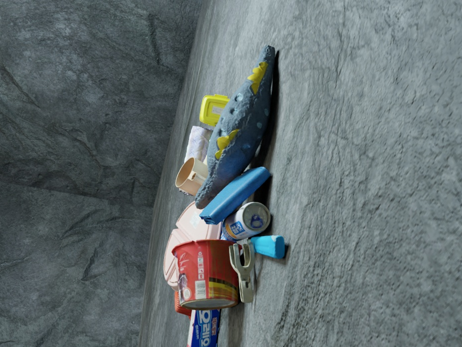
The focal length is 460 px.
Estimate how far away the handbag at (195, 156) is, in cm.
130.4
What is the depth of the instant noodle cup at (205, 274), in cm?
86.8
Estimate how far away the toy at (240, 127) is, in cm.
88.1
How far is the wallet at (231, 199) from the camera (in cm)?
82.5
